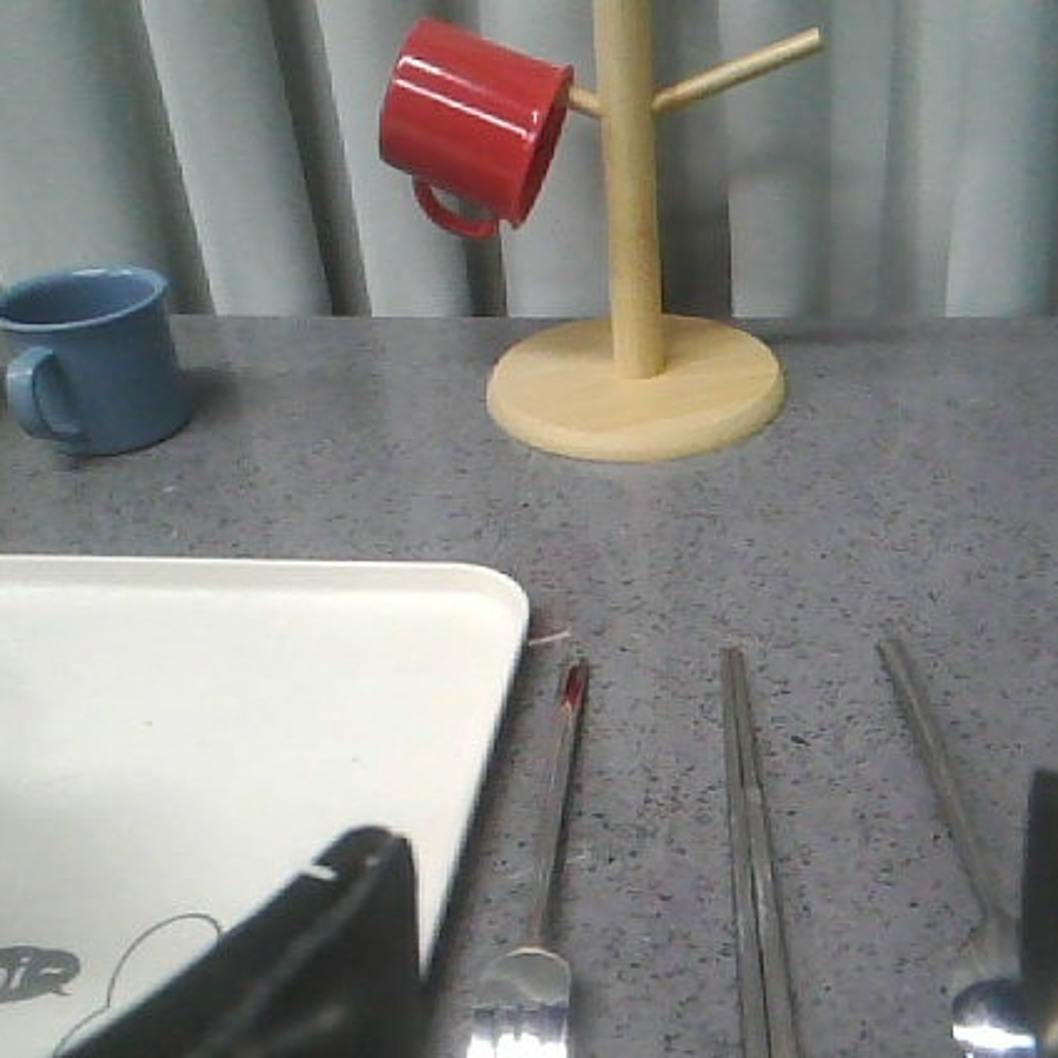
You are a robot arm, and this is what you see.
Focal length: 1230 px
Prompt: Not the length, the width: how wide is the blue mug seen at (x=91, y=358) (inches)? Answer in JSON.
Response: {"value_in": 2.9}

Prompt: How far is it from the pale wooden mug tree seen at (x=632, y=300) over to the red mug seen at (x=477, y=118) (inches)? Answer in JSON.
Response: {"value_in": 4.4}

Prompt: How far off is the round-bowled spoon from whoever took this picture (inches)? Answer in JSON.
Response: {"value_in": 12.5}

